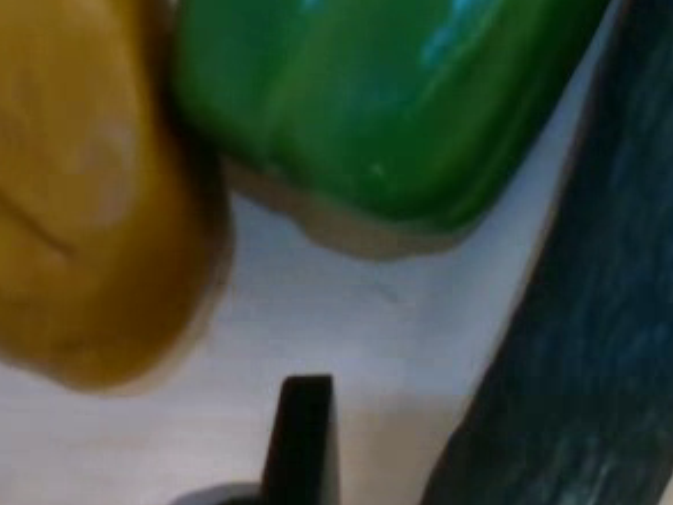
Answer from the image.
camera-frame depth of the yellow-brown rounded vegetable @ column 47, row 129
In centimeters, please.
About 21.0 centimeters
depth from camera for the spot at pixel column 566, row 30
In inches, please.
About 8.3 inches
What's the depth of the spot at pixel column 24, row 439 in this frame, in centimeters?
About 27.6 centimeters
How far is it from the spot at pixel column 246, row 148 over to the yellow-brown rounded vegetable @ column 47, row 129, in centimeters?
About 3.0 centimeters
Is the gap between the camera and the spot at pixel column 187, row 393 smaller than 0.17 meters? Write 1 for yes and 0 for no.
0
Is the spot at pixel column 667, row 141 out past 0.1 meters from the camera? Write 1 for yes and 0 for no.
1
